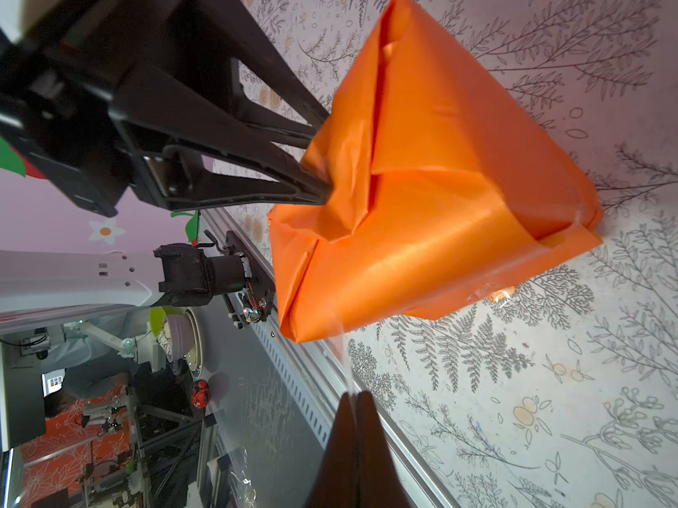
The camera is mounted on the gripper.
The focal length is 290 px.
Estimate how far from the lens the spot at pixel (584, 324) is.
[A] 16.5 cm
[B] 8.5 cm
[A]

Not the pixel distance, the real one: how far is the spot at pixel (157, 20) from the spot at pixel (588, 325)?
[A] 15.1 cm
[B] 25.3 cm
[B]

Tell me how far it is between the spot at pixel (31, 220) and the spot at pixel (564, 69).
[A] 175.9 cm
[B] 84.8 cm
[B]

